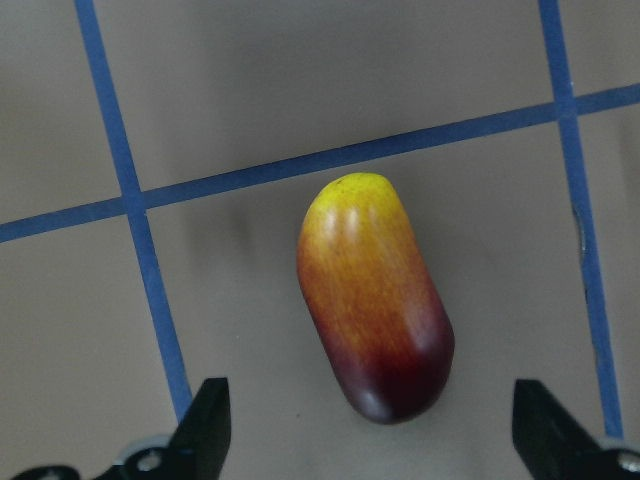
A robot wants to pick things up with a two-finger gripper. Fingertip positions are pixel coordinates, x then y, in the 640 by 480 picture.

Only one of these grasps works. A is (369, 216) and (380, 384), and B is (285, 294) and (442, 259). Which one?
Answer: B

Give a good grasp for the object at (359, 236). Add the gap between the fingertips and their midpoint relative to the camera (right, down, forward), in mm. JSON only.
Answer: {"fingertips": [[294, 322], [446, 263]], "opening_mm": 82, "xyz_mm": [21, 28, 236]}

